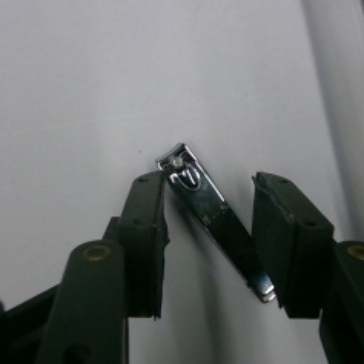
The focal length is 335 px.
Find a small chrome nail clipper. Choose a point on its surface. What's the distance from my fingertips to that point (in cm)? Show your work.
Where the fingertips would meet: pixel (206, 198), depth ≈ 11.2 cm
Small chrome nail clipper: pixel (217, 218), depth ≈ 10.8 cm
Forward = object depth - fingertip depth = 10.8 - 11.2 = -0.4 cm
Right of the fingertips ≈ 0.3 cm
Down from the fingertips ≈ 0.6 cm
Distance = sqrt(forward^2 + right^2 + down^2) = sqrt((-0.4)^2 + 0.3^2 + 0.6^2) = 0.8 cm
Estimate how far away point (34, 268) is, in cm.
11.1
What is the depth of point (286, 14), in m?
0.122
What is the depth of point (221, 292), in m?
0.108
